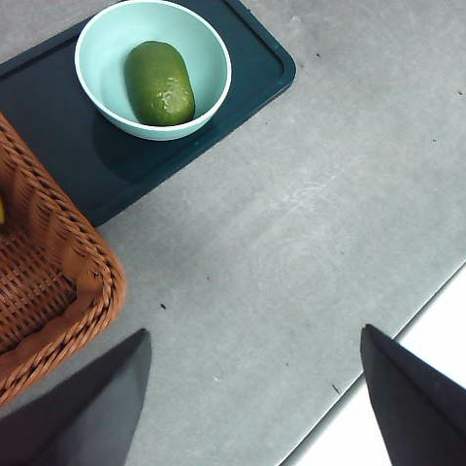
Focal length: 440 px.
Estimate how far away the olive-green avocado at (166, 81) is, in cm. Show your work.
True size ≈ 5.4 cm
Edges: (127, 92), (188, 76)
Size in the image = √((188 - 127)² + (92 - 76)²) = 63 px
Distance = focal length × true size / size in the image = 440 × 5.4 / 63 = 37.7 cm
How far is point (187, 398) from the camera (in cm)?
34.5
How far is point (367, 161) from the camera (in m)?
0.443
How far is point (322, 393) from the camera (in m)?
0.369
